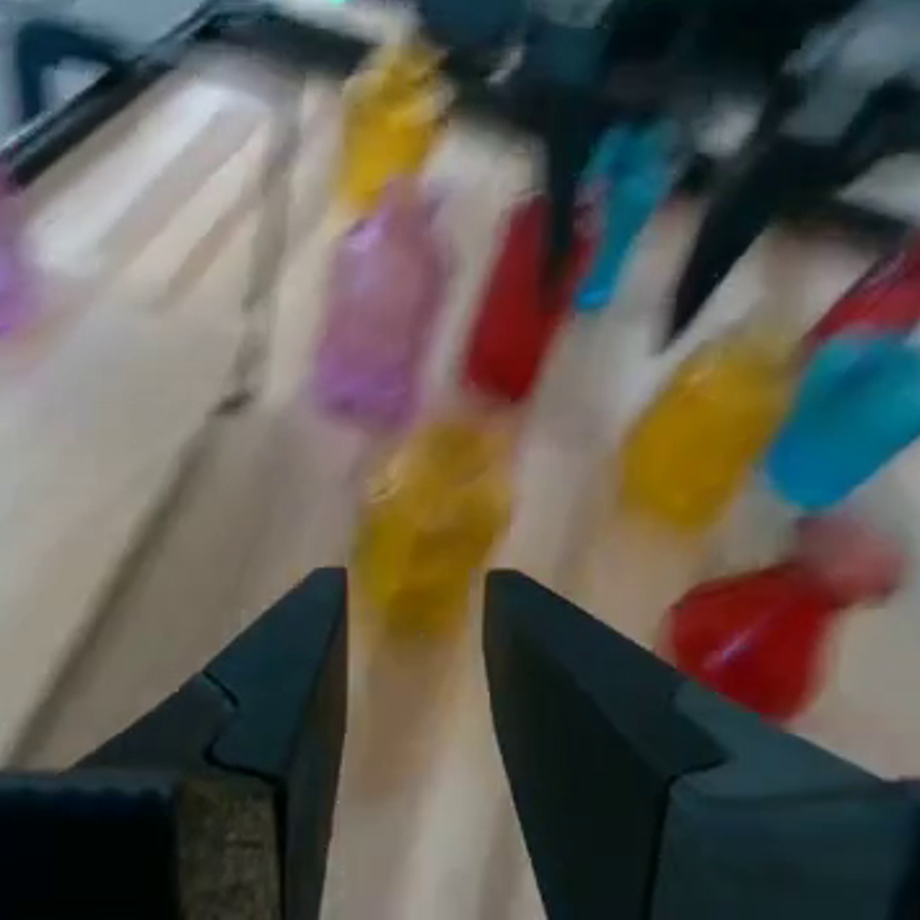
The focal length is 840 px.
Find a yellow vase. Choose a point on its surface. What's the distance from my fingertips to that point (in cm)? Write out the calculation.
Where the fingertips would meet: pixel (427, 607), depth ≈ 11.0 cm
Yellow vase: pixel (439, 488), depth ≈ 32.0 cm
Forward = object depth − fingertip depth = 32.0 − 11.0 = 21.0 cm
Right of the fingertips ≈ 2.4 cm
Down from the fingertips ≈ -0.8 cm
Straight-line distance = √(forward² + right² + down²) = √(21.0² + 2.4² + (-0.8)²) = 21.2 cm
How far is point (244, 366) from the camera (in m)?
0.478
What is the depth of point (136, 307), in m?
0.428
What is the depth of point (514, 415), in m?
0.489
